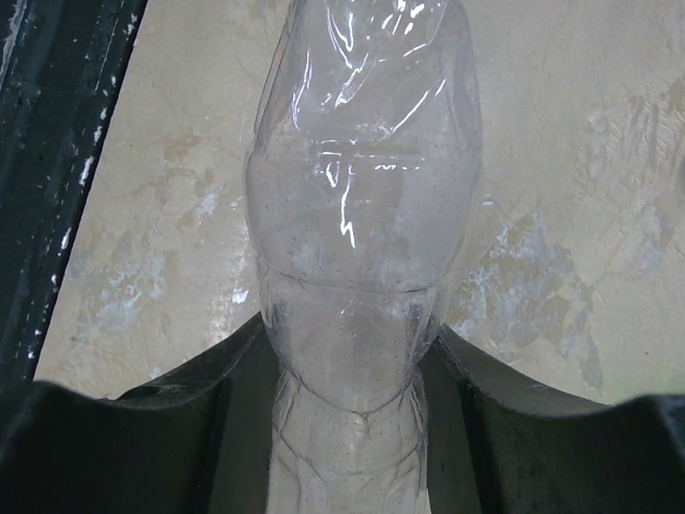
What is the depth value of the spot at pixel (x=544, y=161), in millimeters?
About 260 millimeters.

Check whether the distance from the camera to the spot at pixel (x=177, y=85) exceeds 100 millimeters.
Yes

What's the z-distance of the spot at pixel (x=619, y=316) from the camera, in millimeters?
Roughly 259 millimeters.

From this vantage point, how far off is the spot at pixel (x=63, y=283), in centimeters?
The camera is 25.5 centimeters from the spot at pixel (x=63, y=283).

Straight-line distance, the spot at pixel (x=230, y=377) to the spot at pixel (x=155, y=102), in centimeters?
About 23.2 centimeters apart.

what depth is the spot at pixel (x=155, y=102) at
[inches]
The camera is 10.1 inches from the spot at pixel (x=155, y=102).

